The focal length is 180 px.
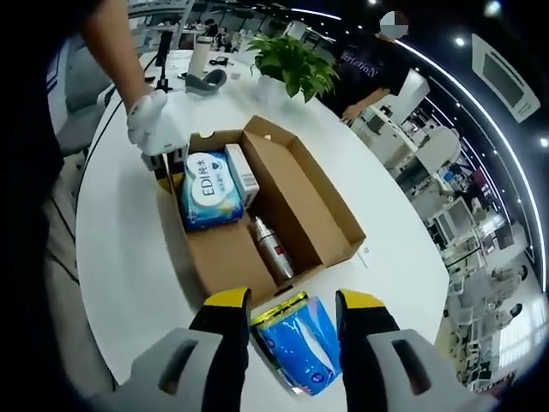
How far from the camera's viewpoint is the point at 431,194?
2.172 metres

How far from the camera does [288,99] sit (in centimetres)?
80.9

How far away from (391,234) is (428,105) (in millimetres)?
5917

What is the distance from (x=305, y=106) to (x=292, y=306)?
924 millimetres

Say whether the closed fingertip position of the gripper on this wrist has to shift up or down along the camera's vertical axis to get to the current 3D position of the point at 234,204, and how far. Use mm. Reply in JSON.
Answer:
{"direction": "up", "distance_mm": 63}

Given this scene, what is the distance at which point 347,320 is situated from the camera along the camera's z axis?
0.236ft

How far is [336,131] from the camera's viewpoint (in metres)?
0.824

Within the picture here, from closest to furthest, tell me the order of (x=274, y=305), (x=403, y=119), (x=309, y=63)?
(x=274, y=305), (x=309, y=63), (x=403, y=119)

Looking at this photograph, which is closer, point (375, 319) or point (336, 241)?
point (375, 319)

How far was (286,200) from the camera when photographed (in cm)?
27.6

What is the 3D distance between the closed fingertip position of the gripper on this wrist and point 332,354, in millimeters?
168

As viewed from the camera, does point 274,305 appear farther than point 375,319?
Yes

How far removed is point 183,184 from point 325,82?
0.608m

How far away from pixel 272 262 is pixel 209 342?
0.770 feet

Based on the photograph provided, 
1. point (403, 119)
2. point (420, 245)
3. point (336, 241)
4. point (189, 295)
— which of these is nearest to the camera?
point (189, 295)

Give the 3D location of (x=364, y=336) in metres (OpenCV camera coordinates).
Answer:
(0.031, 0.053, 0.057)

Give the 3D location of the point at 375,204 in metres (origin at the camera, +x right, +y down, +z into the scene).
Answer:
(0.305, -0.018, 0.592)

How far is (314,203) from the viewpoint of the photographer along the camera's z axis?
1.169ft

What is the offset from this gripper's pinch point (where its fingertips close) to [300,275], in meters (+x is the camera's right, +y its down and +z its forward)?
(0.006, 0.041, 0.128)

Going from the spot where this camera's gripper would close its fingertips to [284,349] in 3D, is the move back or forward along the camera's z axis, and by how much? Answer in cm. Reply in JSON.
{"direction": "forward", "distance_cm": 5.3}

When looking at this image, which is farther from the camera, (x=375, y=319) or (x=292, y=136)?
(x=292, y=136)

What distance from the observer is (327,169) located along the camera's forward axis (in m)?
0.559

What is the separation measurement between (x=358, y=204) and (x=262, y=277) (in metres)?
0.388

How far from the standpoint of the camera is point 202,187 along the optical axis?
9.92 inches

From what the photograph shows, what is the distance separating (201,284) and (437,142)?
256.4cm

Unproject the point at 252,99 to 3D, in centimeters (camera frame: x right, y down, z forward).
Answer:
(-15.2, -45.9, 63.9)

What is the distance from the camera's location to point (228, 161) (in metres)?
0.316
